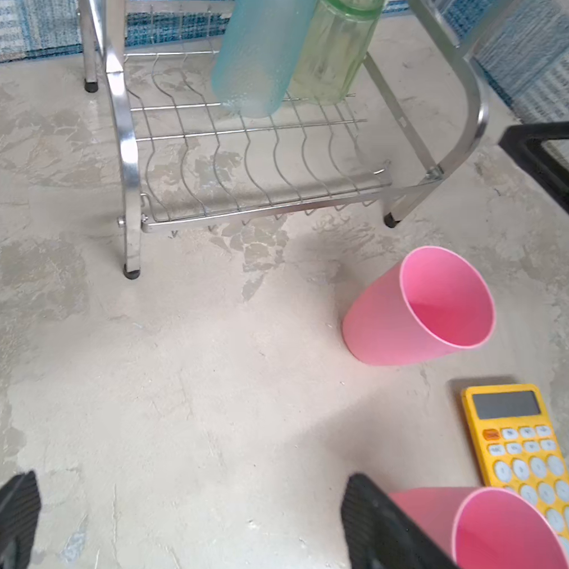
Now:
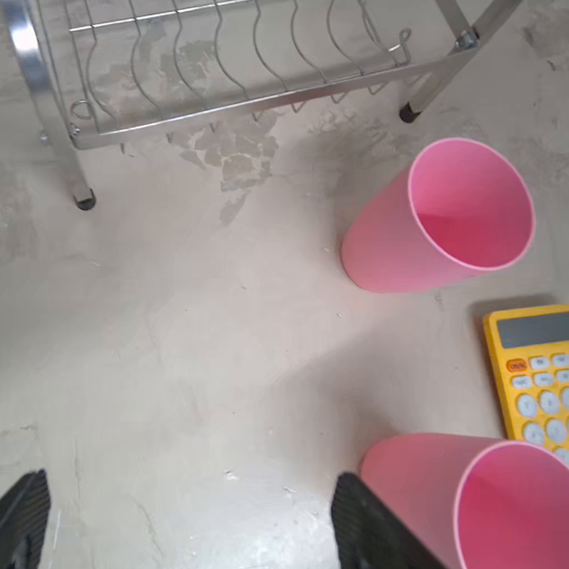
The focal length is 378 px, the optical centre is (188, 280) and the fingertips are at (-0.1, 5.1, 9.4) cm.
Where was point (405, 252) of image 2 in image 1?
[396, 331]
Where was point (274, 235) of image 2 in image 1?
[287, 311]
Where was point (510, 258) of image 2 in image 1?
[480, 339]
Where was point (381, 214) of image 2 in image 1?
[376, 299]
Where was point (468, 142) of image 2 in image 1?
[441, 250]
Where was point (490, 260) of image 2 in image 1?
[465, 340]
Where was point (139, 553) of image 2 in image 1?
out of view
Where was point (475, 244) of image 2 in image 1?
[452, 327]
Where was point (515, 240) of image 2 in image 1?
[483, 326]
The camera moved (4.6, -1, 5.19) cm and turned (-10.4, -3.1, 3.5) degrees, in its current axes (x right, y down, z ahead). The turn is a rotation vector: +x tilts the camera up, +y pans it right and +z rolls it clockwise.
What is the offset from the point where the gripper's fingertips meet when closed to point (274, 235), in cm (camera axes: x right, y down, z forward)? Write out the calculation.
Match in image 1: (287, 311)
Lens distortion: small
Corrected for the turn = (287, 311) rotated by (10.4, 3.1, -3.5) degrees = (309, 235)
Shift in x = 309 − 274 = 35 px
Pixels from centre = 309 − 188 = 121 px
Depth = (focal length × move right − pixels from centre × move ahead) / shift = (378 × 4.6 − 121 × 5.19) / 35 = (1738.8 − 627.99) / 35 = 1110.81 / 35 = 31.7 cm
Right of the camera ≈ 7.3 cm
Down from the camera ≈ -3.5 cm
From the fingertips = (right, down, depth) − fingertips = (7.3, -3.5, 31.7) − (-0.1, 5.1, 9.4) = (7.4, -8.6, 22.3) cm
If I closed now, would that point be between the fingertips? no
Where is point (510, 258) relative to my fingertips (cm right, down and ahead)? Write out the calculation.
Match in image 1: (480, 339)
Lens distortion: small
Corrected for the turn = (480, 339) rotated by (10.4, 3.1, -3.5) degrees = (513, 252)
Shift in y = 252 − 258 = -6 px, too small to triangulate
Depth by eye ≈ 21.6 cm
Right of the camera ≈ 18.6 cm
Down from the camera ≈ -1.2 cm
From the fingertips = (right, down, depth) − fingertips = (18.6, -1.2, 21.6) − (-0.1, 5.1, 9.4) = (18.7, -6.3, 12.2) cm
If I closed now, would that point be between the fingertips? no
